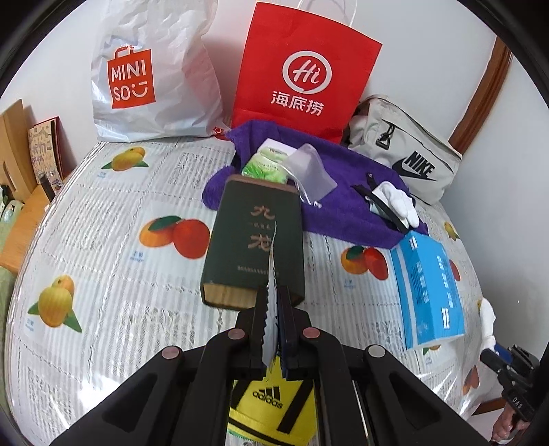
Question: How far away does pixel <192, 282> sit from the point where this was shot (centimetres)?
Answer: 19.6 centimetres

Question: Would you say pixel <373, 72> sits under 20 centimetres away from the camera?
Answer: no

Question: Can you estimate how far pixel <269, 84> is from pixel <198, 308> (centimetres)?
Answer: 36.3 centimetres

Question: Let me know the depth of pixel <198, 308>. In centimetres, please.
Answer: 18.4 centimetres

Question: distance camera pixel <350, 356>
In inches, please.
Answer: 2.7 inches

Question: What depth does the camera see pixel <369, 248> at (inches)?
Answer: 11.3 inches

